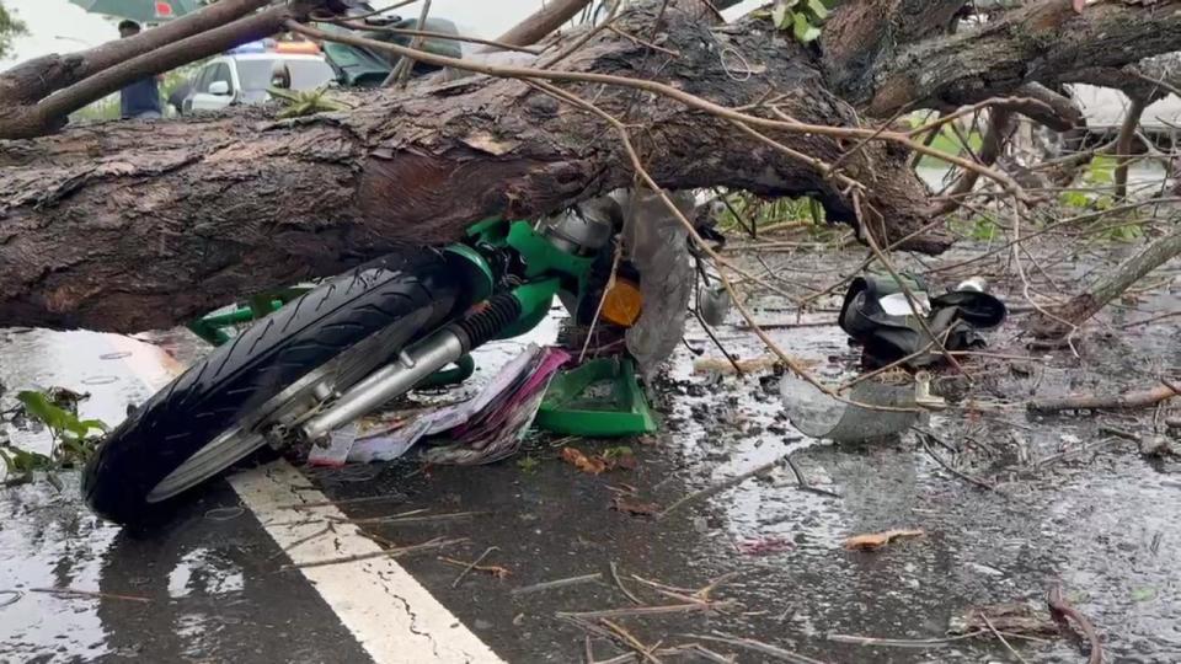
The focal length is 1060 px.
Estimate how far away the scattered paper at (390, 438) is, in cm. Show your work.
Edge pixels: (350, 449), (431, 424)
Real size ≈ 27.7 cm
Size in pixels = √((431 - 350)² + (449 - 424)²) = 85 px
Distance = focal length · real size / size in pixels = 1060 · 27.7 / 85 = 345.4 cm
